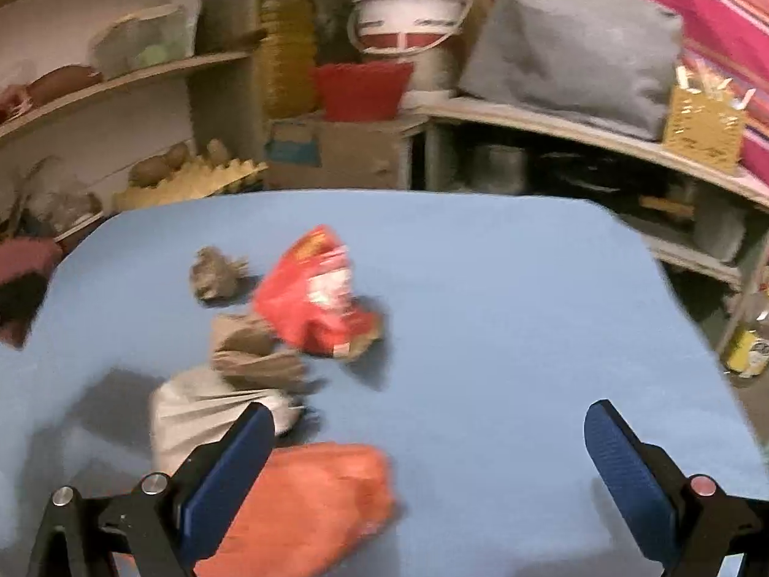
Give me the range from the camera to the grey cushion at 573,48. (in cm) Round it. 58 cm
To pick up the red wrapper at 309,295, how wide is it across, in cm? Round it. 6 cm
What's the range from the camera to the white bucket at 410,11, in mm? 704 mm
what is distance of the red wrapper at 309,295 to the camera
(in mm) 214 mm
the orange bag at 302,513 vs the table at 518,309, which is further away the table
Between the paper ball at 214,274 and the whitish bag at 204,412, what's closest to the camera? the whitish bag
